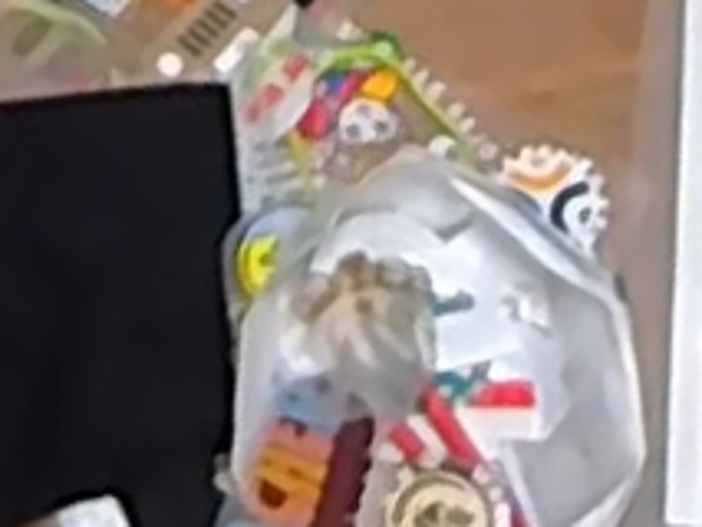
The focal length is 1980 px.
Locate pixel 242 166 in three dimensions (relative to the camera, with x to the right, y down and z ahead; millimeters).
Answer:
(-49, -44, 895)

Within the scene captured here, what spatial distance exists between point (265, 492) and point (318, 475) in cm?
2.5

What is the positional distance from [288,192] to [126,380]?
0.391 ft

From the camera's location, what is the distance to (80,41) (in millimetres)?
917

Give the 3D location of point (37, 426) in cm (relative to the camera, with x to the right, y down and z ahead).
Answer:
(-13.0, 6.8, 81.6)

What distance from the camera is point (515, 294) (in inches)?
34.73

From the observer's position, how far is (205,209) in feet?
2.890

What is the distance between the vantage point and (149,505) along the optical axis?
82.2cm

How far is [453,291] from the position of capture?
0.878 metres

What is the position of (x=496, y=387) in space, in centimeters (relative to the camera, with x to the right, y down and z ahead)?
(6.2, 5.4, 86.5)

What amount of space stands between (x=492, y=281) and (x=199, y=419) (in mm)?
147

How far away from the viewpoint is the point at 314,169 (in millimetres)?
898

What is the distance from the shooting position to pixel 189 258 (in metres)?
0.865

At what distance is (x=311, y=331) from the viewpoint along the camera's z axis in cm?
86.1

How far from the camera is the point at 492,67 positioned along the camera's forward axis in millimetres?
931
